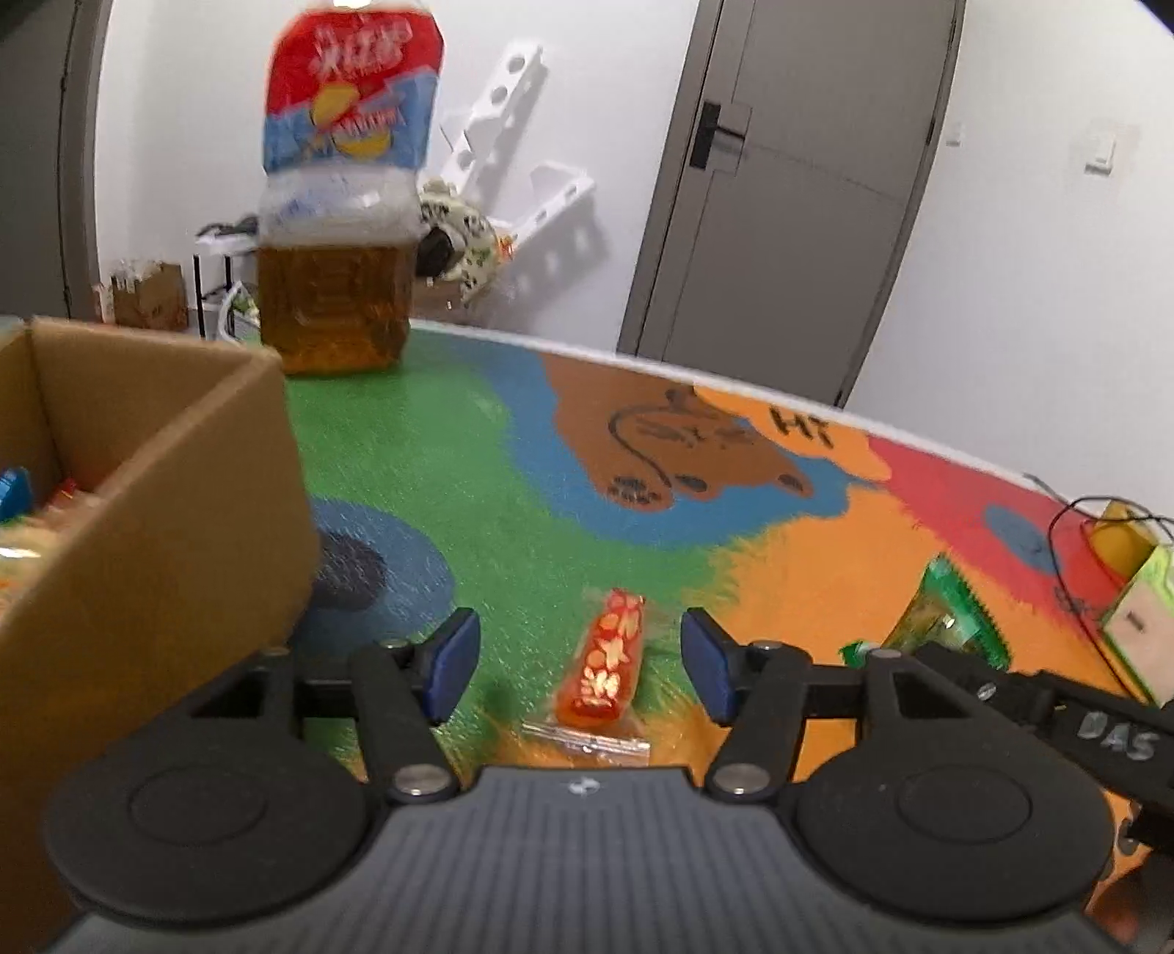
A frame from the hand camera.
**In the picture, would the cardboard box at (184, 514) be moved right or left to get to the red snack bar?**
right

**Does the red snack bar have to move farther from or closer to the camera to get to the cardboard box at (184, 514)?**
closer

**Which direction on screen, down or up, brings the red snack bar to the cardboard box at (184, 514)?**
up

